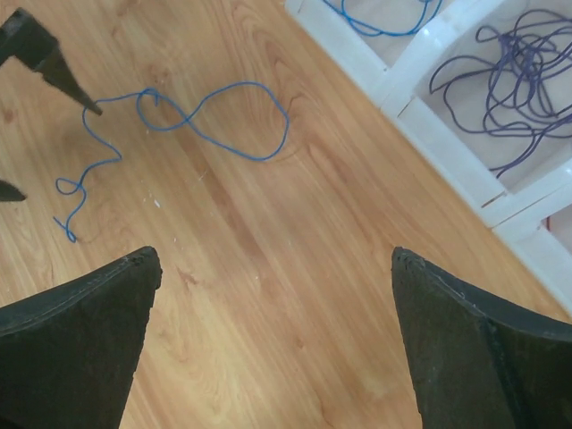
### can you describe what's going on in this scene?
a wooden surface is seen from above, with a thin blue string lying loosely on it near some dark gripper parts. a white divided container sits at the upper right, with more string or cord inside it. dark gripper fingers also show along the bottom of the view.

### Should the hand be moved left or right to match up with the white three-compartment tray near (440, 134)? Tell me briefly.
Right, judging by the image.

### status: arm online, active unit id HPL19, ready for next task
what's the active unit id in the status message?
HPL19

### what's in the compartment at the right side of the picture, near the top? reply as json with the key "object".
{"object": "tangled dark blue or purple string"}

### how much further does the gripper need to advance to be level with the white three-compartment tray near (440, 134)
No need to be exact. Tell me briefly.
Still 14 cm.

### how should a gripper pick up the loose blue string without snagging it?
pinch it gently and lift slowly

